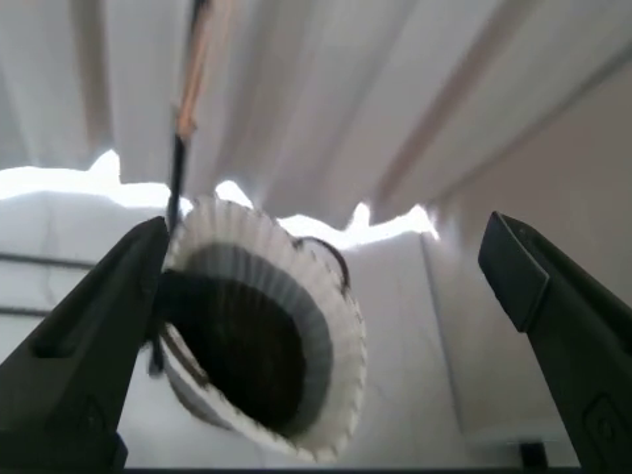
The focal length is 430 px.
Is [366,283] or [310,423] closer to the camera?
[310,423]

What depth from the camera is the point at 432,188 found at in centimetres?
153.4

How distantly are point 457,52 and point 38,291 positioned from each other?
120.3cm

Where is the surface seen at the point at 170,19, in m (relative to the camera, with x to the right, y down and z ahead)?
(-0.295, -0.443, 0.841)

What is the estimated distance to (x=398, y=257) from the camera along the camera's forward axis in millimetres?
1521

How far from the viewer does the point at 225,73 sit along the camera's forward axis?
95.8cm

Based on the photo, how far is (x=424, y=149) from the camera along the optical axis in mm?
1334

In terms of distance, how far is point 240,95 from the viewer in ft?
3.346

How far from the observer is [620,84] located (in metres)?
1.049

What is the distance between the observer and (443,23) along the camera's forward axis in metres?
0.938

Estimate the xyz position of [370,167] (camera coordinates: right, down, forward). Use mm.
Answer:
(172, -221, 1364)

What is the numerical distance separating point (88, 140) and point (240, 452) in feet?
3.038

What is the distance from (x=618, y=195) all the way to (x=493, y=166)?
15.79 inches

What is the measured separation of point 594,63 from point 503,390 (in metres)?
0.881

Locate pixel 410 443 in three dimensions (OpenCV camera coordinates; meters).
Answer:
(0.274, 0.603, 1.251)

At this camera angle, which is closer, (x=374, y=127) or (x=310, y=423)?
(x=310, y=423)

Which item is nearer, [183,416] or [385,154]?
[183,416]

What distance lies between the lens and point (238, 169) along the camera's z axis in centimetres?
126.8

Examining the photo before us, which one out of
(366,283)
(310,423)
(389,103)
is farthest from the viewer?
(366,283)

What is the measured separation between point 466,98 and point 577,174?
1.127 feet

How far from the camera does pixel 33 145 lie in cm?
113.8

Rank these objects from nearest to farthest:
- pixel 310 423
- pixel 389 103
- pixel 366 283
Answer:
pixel 310 423 → pixel 389 103 → pixel 366 283

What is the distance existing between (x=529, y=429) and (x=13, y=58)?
153.9cm
